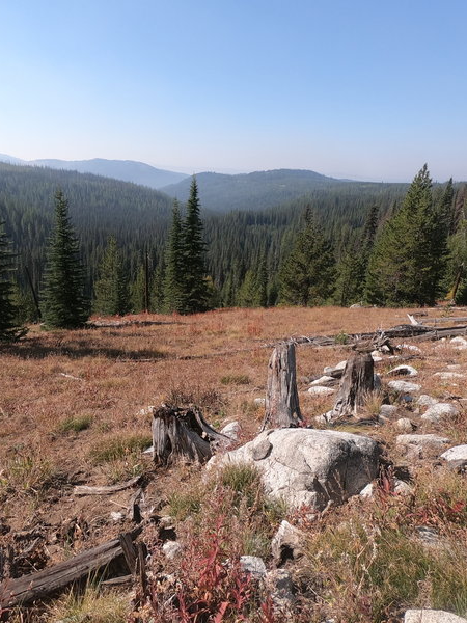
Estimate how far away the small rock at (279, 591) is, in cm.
242.2
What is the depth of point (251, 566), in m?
2.765
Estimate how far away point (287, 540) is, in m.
3.006
